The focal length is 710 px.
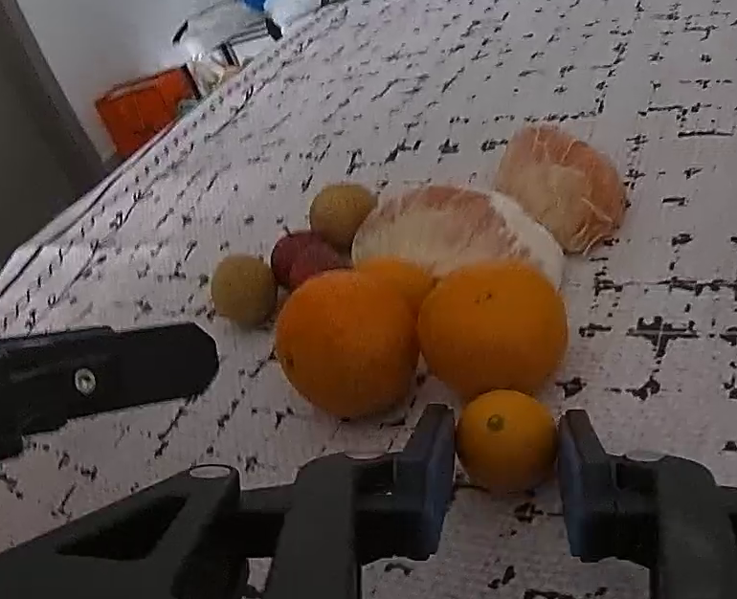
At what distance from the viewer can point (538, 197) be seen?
0.24 metres

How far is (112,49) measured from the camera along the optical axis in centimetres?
253.4

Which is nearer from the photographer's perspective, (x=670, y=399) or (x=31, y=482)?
(x=670, y=399)

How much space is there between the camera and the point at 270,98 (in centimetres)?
46.6

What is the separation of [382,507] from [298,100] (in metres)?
0.38

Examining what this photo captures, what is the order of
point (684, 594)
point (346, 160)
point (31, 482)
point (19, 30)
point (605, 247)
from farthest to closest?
point (19, 30) > point (346, 160) > point (31, 482) > point (605, 247) > point (684, 594)

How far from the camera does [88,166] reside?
269.3 cm

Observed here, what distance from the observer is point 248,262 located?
0.867 feet

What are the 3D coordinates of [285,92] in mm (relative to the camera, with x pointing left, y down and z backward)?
(58, -137, -464)

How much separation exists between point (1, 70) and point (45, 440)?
2.62 m

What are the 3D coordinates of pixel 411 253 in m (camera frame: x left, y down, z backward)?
(-0.014, -0.016, -0.243)

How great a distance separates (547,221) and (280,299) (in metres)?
0.10

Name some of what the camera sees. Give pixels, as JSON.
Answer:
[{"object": "fruits", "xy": [422, 282]}]

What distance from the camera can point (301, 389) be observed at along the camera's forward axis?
0.665ft

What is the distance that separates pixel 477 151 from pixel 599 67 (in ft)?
0.25

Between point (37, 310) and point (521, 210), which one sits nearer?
point (521, 210)

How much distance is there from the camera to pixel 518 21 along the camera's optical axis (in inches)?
15.79

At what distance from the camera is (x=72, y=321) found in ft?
1.08
